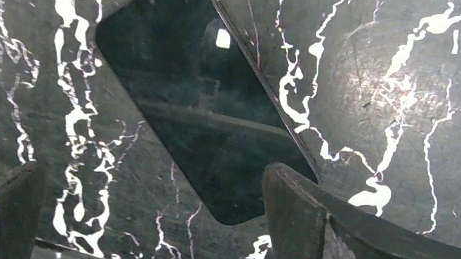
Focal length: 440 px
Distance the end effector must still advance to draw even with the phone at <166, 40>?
Around 4.1 in to go.
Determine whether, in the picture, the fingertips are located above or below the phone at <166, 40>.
The fingertips appear below the phone at <166, 40> in the picture.
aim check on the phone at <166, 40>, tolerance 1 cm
No.
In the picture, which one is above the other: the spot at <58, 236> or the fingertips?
The fingertips appear above the spot at <58, 236> in the picture.
